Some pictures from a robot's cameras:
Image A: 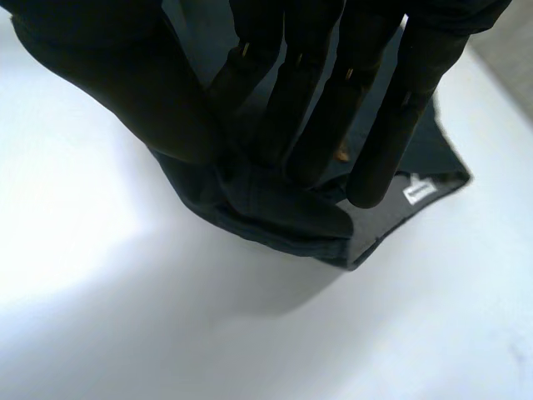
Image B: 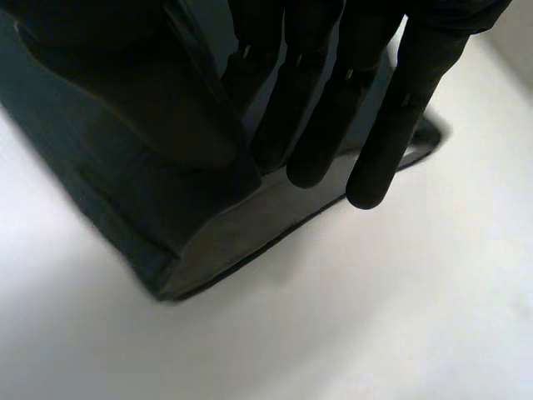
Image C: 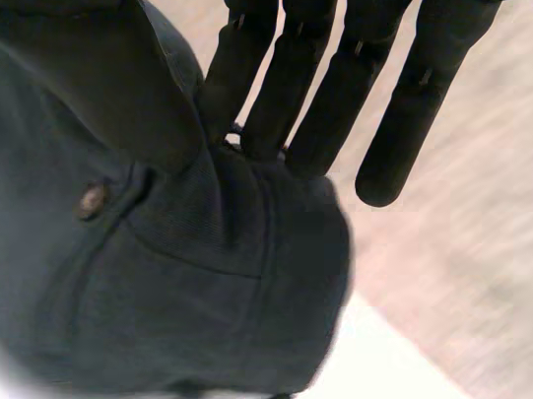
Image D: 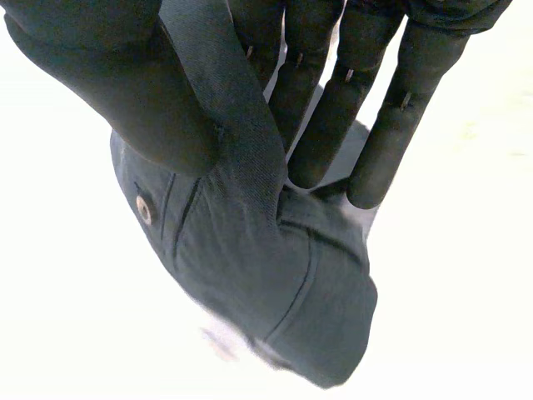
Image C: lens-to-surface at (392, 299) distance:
24.0 inches
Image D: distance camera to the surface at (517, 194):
20.5 inches
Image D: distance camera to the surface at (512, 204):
20.7 inches
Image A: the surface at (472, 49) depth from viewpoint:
24.0 inches
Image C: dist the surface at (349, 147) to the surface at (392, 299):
9.7 inches
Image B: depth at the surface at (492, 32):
21.8 inches
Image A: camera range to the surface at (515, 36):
21.9 inches
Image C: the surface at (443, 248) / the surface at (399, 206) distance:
3.4 inches
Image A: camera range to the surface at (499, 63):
23.1 inches
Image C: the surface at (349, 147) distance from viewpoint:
24.5 inches
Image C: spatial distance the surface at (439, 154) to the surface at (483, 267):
6.7 inches
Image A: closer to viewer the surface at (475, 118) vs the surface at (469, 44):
the surface at (475, 118)
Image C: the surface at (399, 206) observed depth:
23.4 inches
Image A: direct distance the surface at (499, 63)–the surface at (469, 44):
2.7 inches
